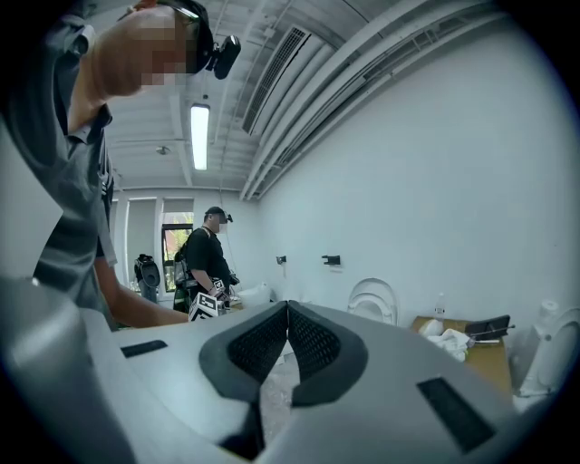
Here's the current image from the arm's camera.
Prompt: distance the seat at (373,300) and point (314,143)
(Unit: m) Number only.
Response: 1.8

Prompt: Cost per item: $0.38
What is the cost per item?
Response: $0.38

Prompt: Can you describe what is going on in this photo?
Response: A gripper with dark, textured jaws is in the foreground of a white room. A person wearing a head-mounted device leans in on the left, and another person in dark clothes and a cap stands further back. Pipes and a lit lamp run along the ceiling, and a small table with some things on it is on the right.

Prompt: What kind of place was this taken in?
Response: An indoor room with white walls

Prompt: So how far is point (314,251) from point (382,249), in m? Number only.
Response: 0.8

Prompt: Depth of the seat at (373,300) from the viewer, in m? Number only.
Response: 0.8

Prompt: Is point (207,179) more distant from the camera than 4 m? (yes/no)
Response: no

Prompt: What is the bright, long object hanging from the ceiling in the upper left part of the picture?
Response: A ceiling light

